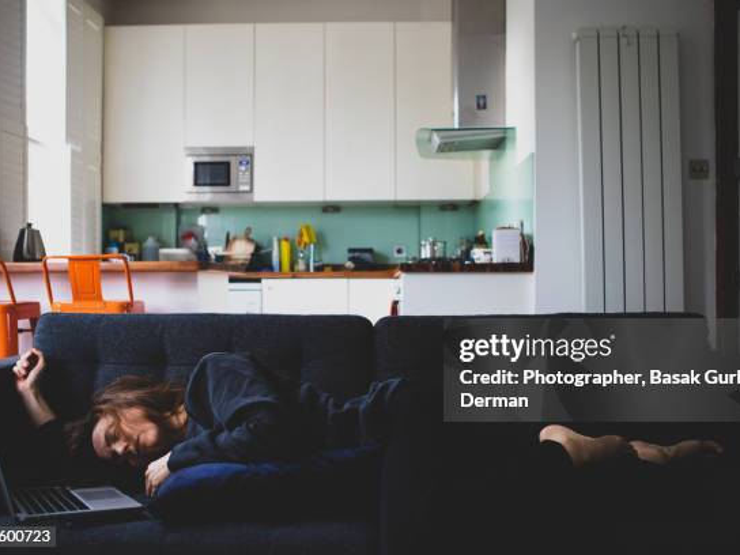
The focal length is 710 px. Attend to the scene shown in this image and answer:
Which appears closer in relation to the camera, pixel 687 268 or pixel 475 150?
pixel 687 268

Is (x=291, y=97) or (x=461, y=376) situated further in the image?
(x=291, y=97)

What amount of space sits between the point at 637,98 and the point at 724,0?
661 mm

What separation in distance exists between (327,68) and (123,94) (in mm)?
1671

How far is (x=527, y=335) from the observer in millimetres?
2038

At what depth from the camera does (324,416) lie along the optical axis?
172 centimetres

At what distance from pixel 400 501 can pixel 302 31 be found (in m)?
5.07

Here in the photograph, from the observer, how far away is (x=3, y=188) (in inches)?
183

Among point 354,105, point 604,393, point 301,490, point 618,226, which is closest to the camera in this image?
point 301,490

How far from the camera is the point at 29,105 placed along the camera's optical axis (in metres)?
5.16

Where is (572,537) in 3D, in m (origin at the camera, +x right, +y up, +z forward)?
(0.34, -0.44, 1.19)

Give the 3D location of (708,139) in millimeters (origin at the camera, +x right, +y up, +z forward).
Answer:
(1690, 690, 3536)

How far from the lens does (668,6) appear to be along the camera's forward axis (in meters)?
3.55

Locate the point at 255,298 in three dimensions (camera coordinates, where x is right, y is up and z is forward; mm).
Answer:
(-884, -162, 5432)

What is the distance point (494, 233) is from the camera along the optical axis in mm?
3785

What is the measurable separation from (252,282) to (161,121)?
154 cm

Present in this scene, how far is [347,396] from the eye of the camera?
6.41 ft

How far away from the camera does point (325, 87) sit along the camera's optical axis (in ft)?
18.7

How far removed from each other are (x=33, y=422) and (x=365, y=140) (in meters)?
4.17

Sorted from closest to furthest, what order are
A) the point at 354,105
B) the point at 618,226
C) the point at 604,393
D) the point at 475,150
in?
the point at 604,393, the point at 618,226, the point at 475,150, the point at 354,105

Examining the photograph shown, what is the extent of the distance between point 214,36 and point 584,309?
151 inches

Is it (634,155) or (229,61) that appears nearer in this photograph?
(634,155)

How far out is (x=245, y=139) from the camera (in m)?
5.71
